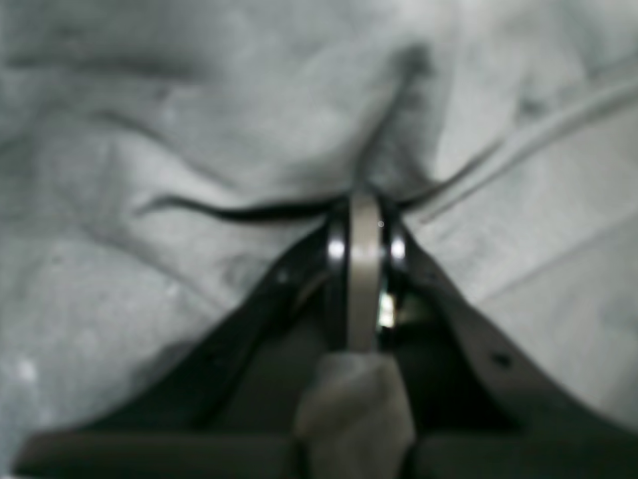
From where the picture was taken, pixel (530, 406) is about 5.1 centimeters away.
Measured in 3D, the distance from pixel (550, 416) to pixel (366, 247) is 5.6 centimeters.
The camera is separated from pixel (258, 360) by 6.7 centimeters.
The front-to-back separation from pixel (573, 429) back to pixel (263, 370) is 2.2 centimeters.
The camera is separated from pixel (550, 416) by 4.9 centimeters.
